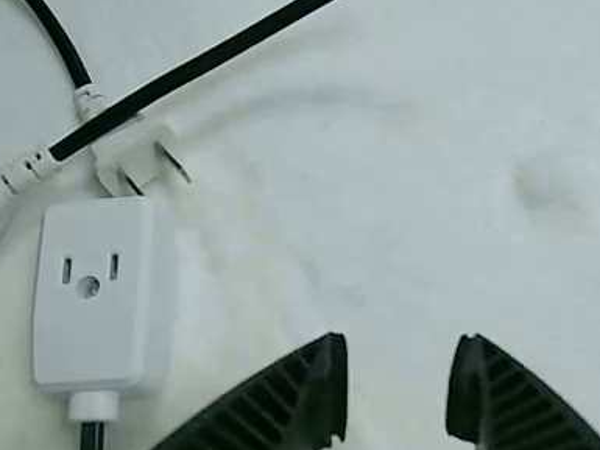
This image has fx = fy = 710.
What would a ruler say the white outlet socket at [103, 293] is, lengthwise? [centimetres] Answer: End to end, the white outlet socket at [103, 293] spans about 4.8 cm.
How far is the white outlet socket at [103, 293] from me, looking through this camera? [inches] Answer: Along the camera's viewing axis, the white outlet socket at [103, 293] is 6.7 in out.
